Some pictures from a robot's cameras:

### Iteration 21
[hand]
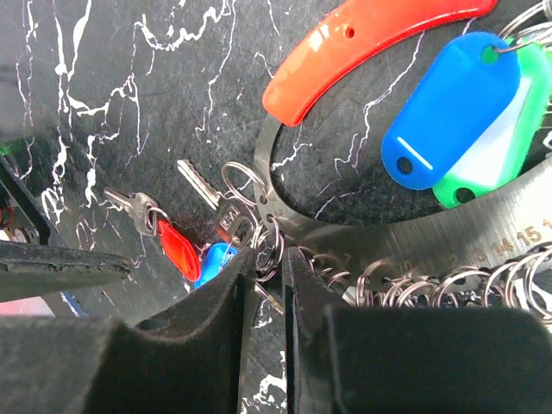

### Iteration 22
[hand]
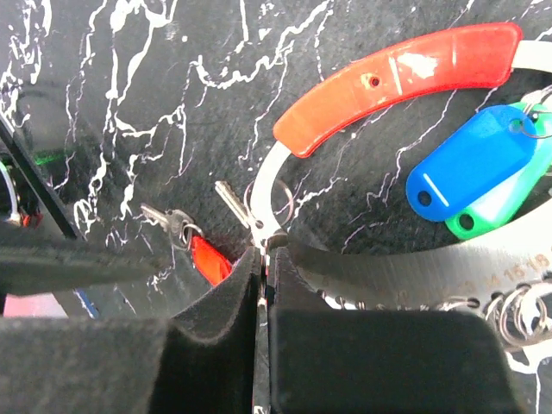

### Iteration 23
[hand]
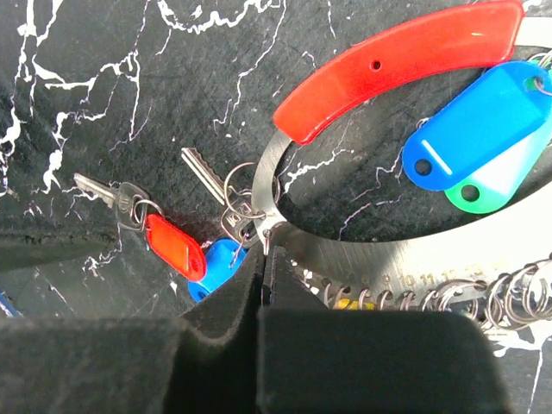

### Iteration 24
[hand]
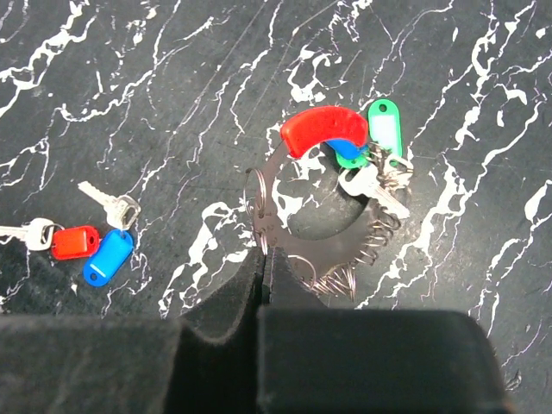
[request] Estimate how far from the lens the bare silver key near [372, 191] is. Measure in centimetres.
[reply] approx. 25.1 cm
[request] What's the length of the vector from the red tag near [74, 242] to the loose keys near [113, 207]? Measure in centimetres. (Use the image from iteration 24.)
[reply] approx. 3.8 cm
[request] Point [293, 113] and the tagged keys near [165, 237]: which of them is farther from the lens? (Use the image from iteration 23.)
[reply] the tagged keys near [165, 237]
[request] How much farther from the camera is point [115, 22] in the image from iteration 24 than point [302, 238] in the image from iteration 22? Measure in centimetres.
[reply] 11.3 cm
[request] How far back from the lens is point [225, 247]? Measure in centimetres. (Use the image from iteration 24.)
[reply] approx. 27.6 cm
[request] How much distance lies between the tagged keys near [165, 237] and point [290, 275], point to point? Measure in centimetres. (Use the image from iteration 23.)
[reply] approx. 9.4 cm
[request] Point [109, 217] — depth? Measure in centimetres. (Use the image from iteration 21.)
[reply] approx. 24.8 cm
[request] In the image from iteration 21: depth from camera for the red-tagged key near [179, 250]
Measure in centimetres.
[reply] approx. 19.2 cm
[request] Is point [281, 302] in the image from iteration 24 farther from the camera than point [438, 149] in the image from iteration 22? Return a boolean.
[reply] false
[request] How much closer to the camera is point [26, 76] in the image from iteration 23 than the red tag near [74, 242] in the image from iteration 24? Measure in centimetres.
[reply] 7.8 cm
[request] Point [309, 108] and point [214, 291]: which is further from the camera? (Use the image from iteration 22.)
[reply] point [309, 108]
